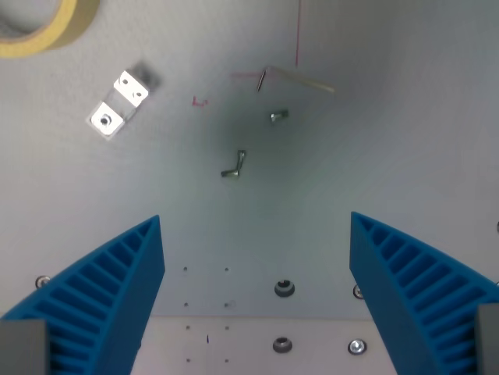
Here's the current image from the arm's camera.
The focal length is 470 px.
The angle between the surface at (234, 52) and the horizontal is 0°.
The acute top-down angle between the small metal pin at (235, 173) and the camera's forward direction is 39°.
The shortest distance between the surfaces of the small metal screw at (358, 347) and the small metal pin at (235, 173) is 0.188 meters.
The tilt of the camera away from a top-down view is 19°.
